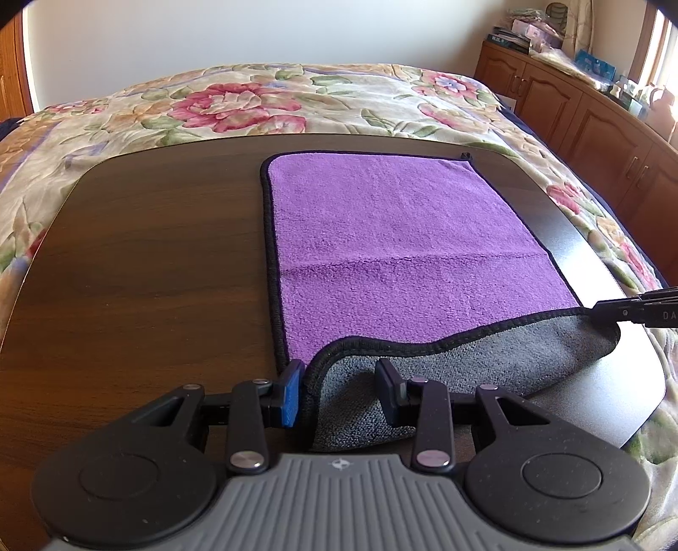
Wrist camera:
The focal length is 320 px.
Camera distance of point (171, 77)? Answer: Roughly 58.6 centimetres
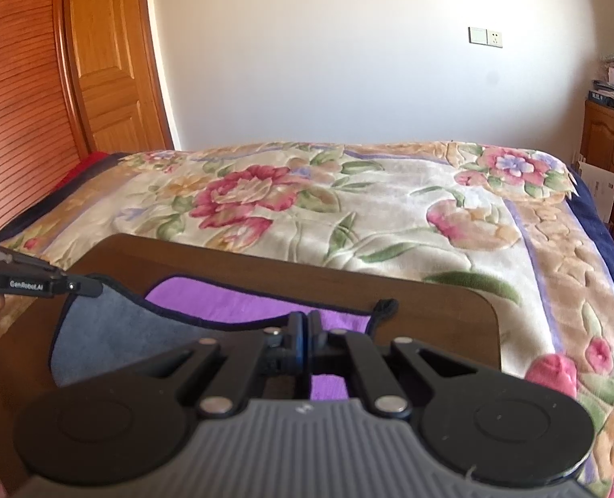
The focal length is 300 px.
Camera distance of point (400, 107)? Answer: Roughly 125.1 centimetres
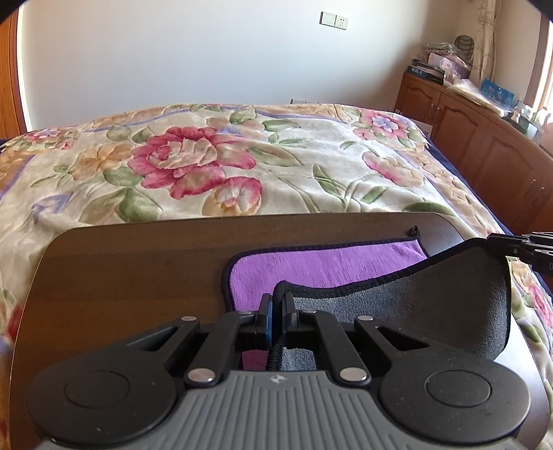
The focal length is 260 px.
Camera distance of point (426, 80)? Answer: Roughly 114.1 centimetres
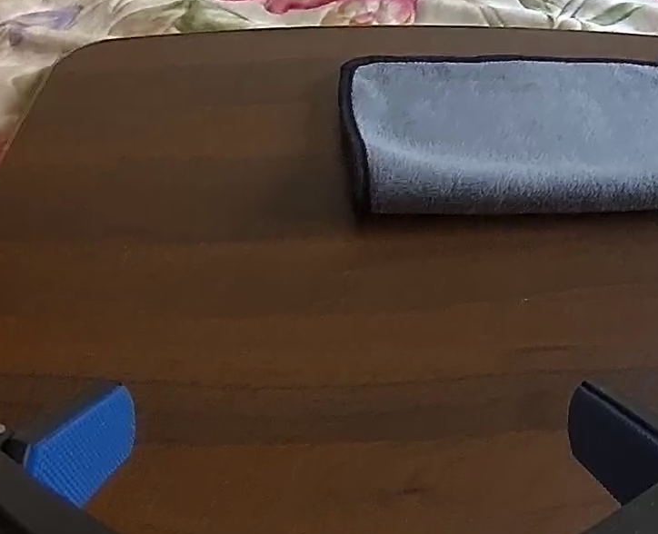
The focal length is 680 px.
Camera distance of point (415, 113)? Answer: Roughly 44.5 centimetres
